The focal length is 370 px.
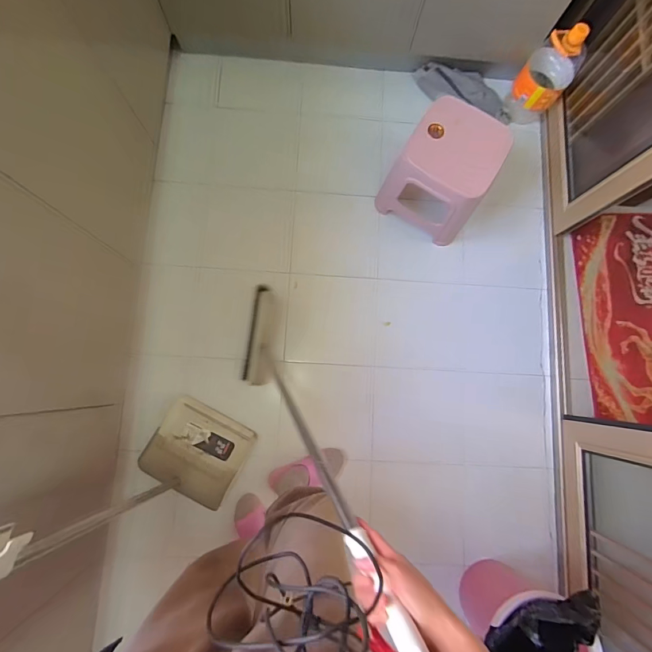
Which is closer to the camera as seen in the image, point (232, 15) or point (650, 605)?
point (650, 605)

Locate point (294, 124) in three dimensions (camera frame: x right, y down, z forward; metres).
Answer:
(-0.112, -0.720, 1.329)

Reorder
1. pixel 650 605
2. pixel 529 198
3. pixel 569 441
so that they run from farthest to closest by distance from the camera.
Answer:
pixel 529 198 > pixel 569 441 > pixel 650 605

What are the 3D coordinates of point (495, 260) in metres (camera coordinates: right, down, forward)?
(0.580, -0.223, 1.273)

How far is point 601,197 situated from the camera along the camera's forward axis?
106.5cm

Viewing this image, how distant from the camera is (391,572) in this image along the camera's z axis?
413 millimetres

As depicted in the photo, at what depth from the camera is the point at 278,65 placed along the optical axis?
4.445 ft

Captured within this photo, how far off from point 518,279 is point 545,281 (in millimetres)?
81

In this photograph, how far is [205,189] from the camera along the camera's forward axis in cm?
124.4

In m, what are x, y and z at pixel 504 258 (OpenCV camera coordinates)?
(0.608, -0.230, 1.269)

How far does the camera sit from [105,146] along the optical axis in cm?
99.9

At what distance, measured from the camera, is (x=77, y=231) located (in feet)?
2.768

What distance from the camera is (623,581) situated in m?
0.948

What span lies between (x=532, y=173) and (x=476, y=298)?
1.558ft

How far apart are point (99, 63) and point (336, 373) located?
1020mm

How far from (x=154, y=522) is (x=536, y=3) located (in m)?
1.904

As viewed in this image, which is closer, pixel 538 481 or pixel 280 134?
pixel 538 481

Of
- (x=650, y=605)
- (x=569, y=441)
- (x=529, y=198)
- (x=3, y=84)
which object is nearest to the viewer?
(x=3, y=84)

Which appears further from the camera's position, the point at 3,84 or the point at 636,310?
the point at 636,310

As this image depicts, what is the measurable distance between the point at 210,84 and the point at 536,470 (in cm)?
171.0

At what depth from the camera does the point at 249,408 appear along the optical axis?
3.973 ft

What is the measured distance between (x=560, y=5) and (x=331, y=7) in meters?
0.667

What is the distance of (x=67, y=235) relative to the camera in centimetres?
82.2
